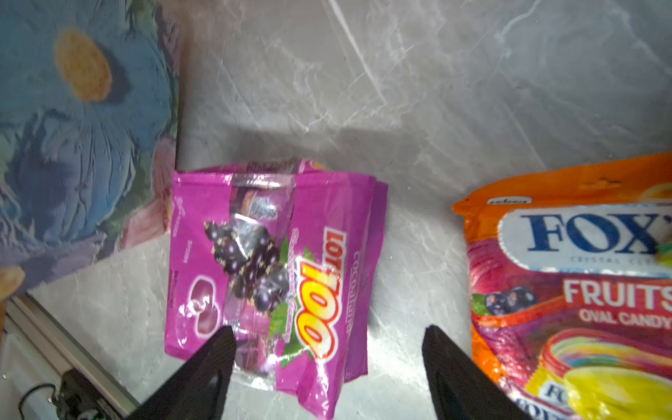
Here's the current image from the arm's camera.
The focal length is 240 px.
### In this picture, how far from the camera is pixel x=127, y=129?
0.181 metres

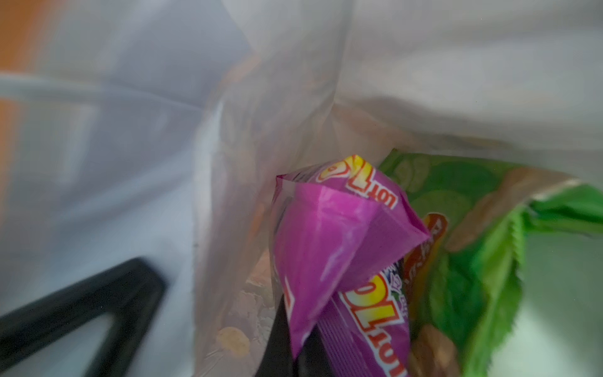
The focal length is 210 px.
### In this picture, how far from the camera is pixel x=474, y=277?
0.091 metres

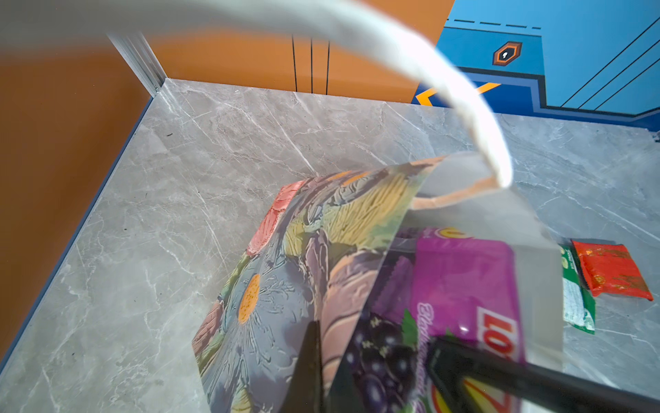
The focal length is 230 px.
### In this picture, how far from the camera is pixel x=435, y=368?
0.107 metres

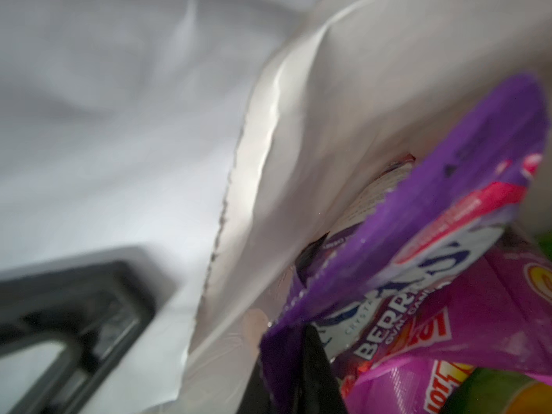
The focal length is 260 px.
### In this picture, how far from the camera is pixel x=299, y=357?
0.079 metres

